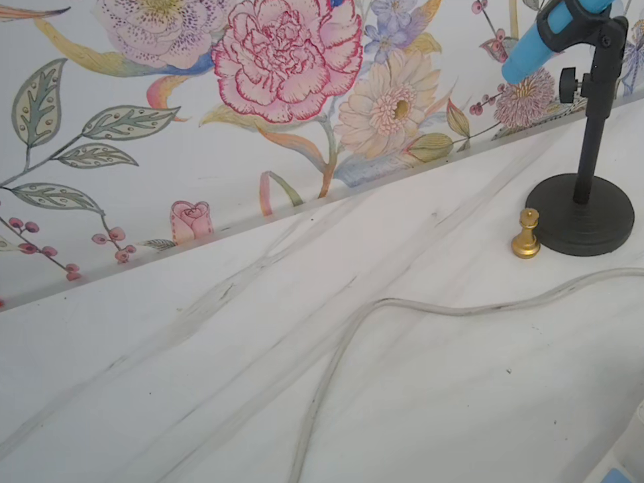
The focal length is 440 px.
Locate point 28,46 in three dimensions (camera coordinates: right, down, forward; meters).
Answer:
(-0.238, -0.152, 0.450)

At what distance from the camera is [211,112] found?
50.6 centimetres

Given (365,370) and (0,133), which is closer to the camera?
(365,370)

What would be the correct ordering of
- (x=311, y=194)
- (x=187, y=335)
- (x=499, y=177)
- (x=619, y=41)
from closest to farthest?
(x=619, y=41)
(x=187, y=335)
(x=499, y=177)
(x=311, y=194)

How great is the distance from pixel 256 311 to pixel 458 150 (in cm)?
32.8

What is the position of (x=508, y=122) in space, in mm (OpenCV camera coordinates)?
(255, -153, 576)

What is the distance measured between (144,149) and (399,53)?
285mm

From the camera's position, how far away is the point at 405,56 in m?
0.504

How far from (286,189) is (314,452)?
30.9 centimetres

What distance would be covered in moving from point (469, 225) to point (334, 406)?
0.755 feet

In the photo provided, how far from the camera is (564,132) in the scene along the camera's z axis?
538mm

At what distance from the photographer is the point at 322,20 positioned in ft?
1.551

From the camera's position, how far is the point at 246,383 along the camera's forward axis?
1.343ft

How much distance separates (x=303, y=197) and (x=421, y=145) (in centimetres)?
16.3

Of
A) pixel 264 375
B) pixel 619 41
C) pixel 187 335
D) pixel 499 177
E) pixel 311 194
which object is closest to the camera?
pixel 619 41

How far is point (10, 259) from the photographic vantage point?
1.842ft

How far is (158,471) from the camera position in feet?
1.234

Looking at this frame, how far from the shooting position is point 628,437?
0.239 meters

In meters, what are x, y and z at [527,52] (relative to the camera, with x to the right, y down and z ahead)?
(0.188, -0.163, 0.387)

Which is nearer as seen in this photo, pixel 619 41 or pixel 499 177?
pixel 619 41

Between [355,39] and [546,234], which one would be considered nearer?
[546,234]

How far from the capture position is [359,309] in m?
0.430

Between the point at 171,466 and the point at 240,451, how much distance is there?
0.054m
